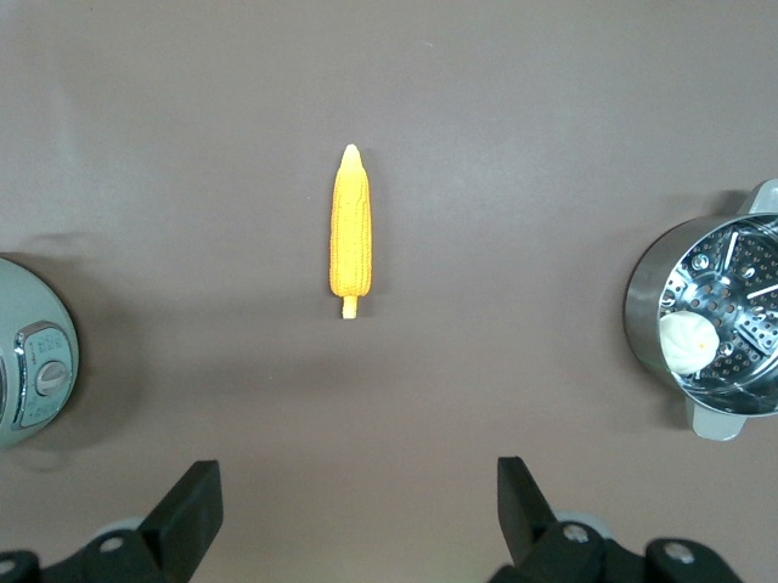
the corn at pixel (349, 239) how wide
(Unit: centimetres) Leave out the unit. 4.8
